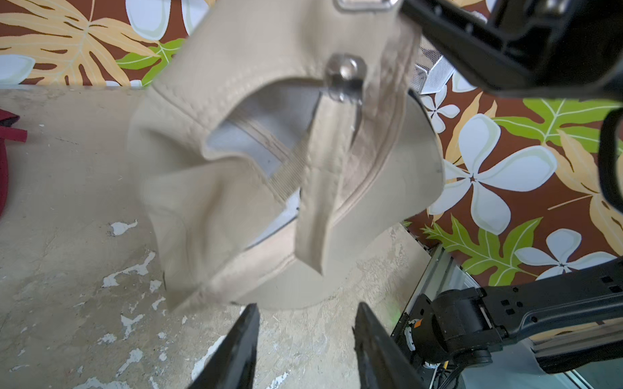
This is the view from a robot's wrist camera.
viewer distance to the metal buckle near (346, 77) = 0.095 metres
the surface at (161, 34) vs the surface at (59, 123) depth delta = 0.127 metres
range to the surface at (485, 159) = 0.521 metres
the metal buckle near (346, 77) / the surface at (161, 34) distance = 0.622 metres
